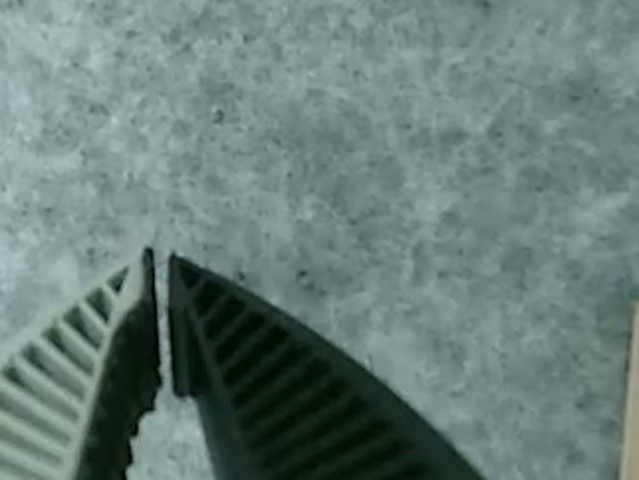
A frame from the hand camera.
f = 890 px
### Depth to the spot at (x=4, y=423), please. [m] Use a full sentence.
The z-distance from the camera to the spot at (x=4, y=423) is 0.091 m.

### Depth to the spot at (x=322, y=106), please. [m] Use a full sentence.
The z-distance from the camera to the spot at (x=322, y=106) is 0.146 m.

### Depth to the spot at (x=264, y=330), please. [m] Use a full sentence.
The z-distance from the camera to the spot at (x=264, y=330) is 0.109 m.

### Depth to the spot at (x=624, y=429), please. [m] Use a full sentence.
The z-distance from the camera to the spot at (x=624, y=429) is 0.161 m.

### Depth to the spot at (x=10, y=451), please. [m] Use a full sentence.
The z-distance from the camera to the spot at (x=10, y=451) is 0.088 m.

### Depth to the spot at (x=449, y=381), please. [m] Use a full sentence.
The z-distance from the camera to the spot at (x=449, y=381) is 0.156 m.

